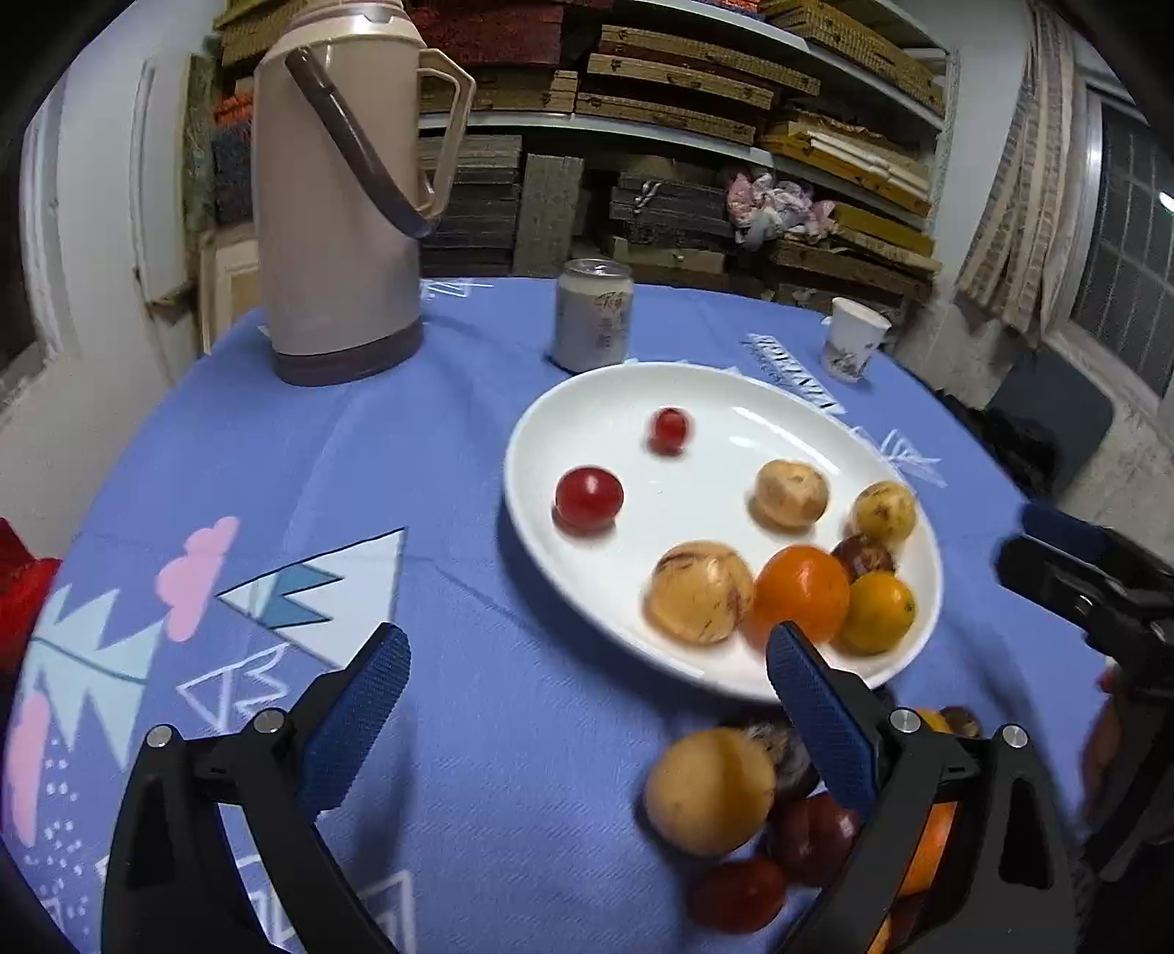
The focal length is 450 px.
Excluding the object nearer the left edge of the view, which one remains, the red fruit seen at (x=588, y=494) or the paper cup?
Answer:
the paper cup
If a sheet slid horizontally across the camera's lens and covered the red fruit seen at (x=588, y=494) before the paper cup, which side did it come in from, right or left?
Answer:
left
